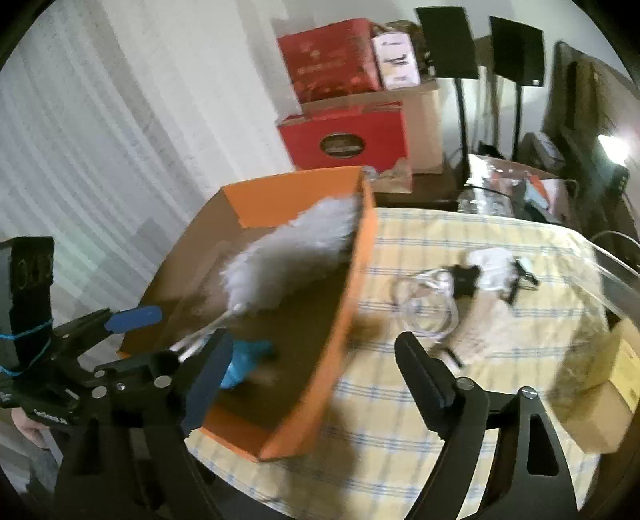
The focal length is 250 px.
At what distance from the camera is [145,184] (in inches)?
13.86

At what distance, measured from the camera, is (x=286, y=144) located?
60.1 cm

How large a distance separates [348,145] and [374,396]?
0.545 metres

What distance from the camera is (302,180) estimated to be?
304 millimetres

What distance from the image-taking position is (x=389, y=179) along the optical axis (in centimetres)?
59.6

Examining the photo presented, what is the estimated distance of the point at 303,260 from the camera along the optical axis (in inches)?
10.30

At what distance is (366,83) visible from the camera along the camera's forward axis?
473mm

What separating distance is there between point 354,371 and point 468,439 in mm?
191

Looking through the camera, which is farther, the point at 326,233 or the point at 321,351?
the point at 326,233

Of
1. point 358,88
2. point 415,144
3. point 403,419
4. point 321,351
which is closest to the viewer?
point 403,419

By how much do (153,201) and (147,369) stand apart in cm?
39.9

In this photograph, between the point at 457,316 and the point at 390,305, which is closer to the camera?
the point at 457,316

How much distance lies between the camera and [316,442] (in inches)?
7.47

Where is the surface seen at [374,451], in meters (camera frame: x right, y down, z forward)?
(0.055, 0.167, 0.169)

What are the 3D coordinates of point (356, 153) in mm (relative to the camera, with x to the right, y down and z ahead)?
(107, -277, 565)

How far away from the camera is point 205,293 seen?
35.6 cm

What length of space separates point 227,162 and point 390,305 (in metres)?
0.376

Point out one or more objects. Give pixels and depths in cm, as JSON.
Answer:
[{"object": "checked tablecloth", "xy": [460, 236], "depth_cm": 27.7}]
